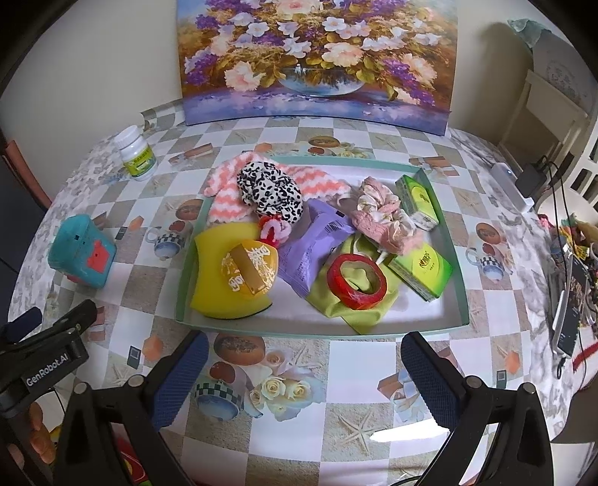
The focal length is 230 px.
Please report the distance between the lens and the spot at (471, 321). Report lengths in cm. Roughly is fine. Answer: Its depth is about 20 cm.
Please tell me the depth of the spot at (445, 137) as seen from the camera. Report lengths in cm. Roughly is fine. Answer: Roughly 40 cm from the viewpoint.
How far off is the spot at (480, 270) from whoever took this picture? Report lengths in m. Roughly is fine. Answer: Depth: 0.24 m.
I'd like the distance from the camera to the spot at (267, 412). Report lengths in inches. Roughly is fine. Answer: Roughly 7 in from the viewpoint.
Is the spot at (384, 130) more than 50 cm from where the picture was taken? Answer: no
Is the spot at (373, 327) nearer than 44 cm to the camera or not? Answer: yes
